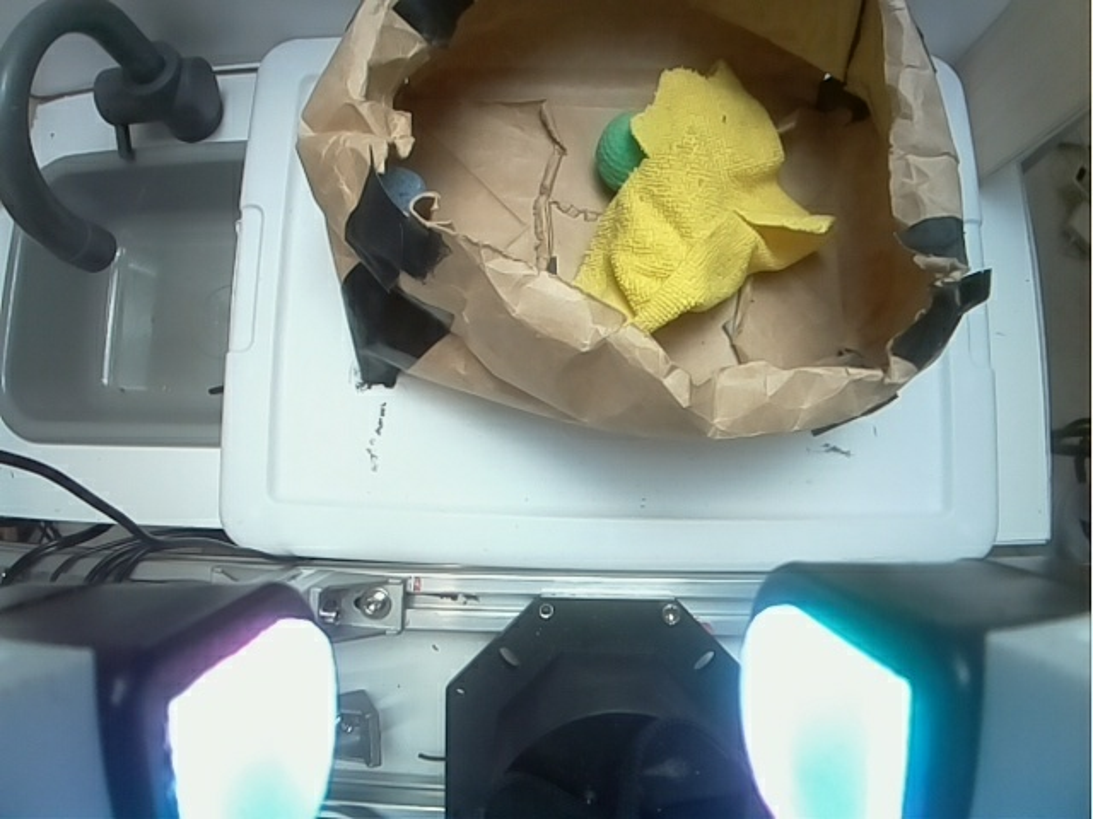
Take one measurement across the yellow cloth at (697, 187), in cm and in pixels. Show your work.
Actual size: about 12.2 cm
Endpoints: (582, 260), (779, 137)
Size in pixels = sqrt((779 - 582)^2 + (260 - 137)^2) = 232 px
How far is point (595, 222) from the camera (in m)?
0.302
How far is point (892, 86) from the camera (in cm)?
19.6
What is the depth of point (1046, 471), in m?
0.283
